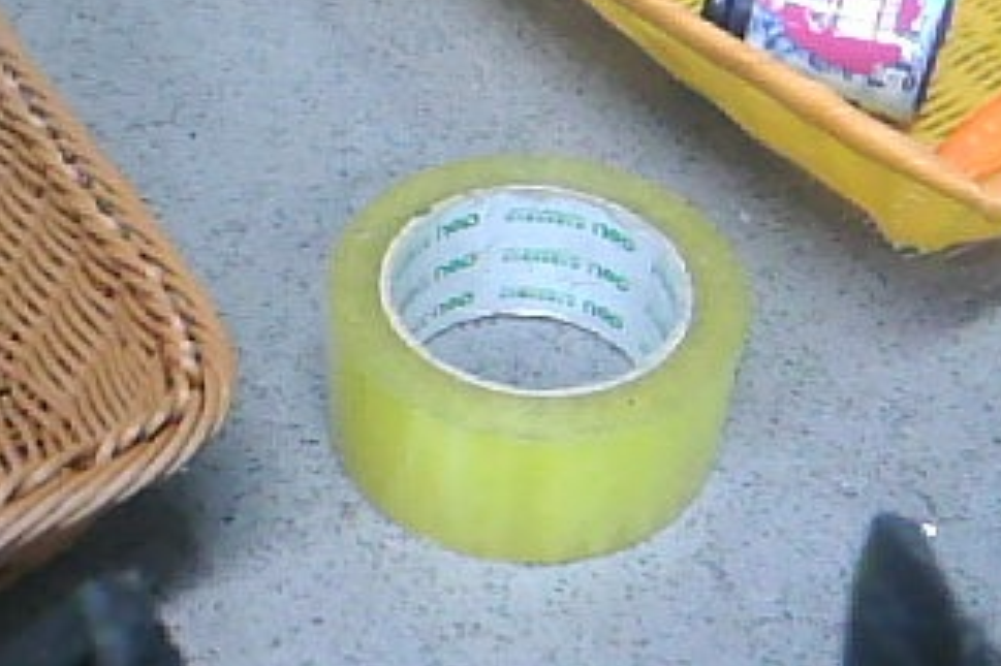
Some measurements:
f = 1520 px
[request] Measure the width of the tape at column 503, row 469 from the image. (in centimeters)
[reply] 10.0 cm
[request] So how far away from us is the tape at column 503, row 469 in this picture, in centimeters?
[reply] 36.6 cm
